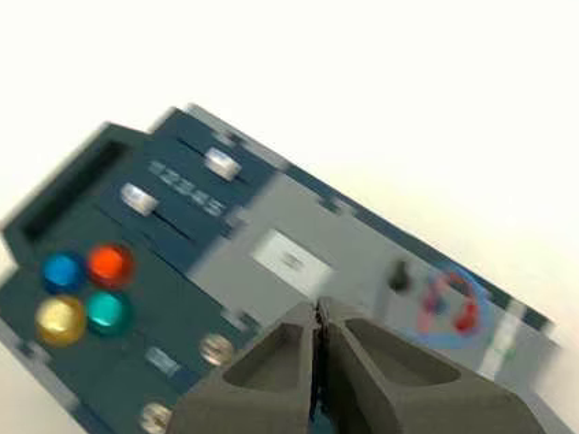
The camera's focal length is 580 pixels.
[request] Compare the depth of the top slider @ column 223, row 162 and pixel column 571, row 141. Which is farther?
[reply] Pixel column 571, row 141.
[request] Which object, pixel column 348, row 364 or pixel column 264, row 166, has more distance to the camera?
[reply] Pixel column 264, row 166.
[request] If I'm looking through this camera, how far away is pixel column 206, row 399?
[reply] 0.083 metres.
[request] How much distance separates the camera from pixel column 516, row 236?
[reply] 0.455 metres.
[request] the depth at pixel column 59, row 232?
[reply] 0.417 metres.
